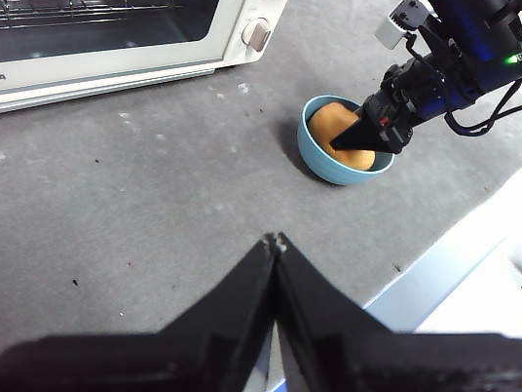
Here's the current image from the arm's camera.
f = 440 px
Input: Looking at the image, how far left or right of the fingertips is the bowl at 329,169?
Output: Right 61 millimeters.
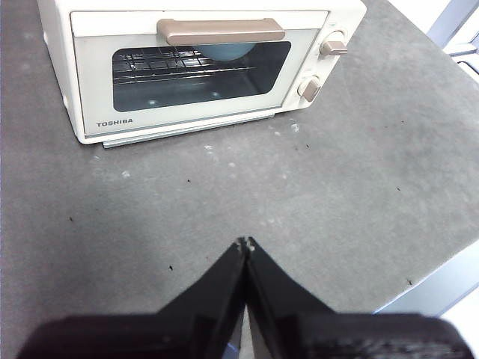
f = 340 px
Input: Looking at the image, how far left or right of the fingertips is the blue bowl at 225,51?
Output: Left 24 millimeters.
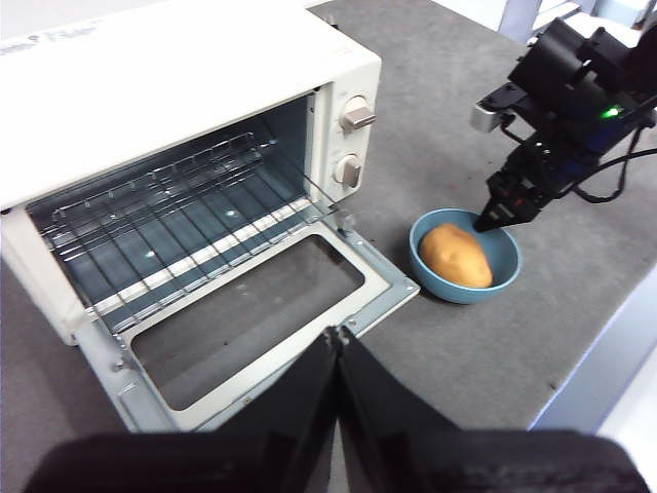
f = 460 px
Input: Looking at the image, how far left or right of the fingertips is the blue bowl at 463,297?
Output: Right 133 millimeters.
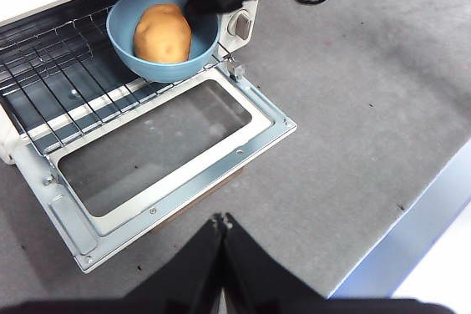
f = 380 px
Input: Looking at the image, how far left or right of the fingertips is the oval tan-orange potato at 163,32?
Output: Left 63 millimeters.
